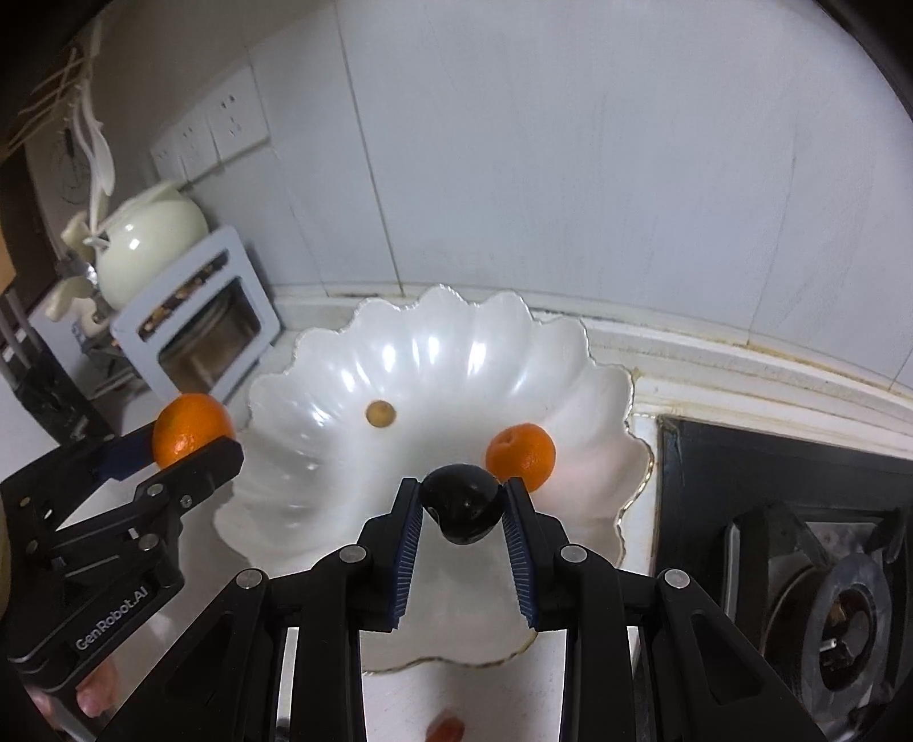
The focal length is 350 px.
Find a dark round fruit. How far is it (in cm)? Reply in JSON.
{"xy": [464, 508], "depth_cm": 10.8}
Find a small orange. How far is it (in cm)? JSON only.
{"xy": [520, 458], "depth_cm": 21.1}
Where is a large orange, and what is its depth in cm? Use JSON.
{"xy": [190, 428], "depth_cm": 11.5}
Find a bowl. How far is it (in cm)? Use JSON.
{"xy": [435, 325], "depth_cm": 30.1}
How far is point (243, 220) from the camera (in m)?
0.33
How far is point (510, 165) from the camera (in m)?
0.22
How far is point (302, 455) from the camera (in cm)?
25.8
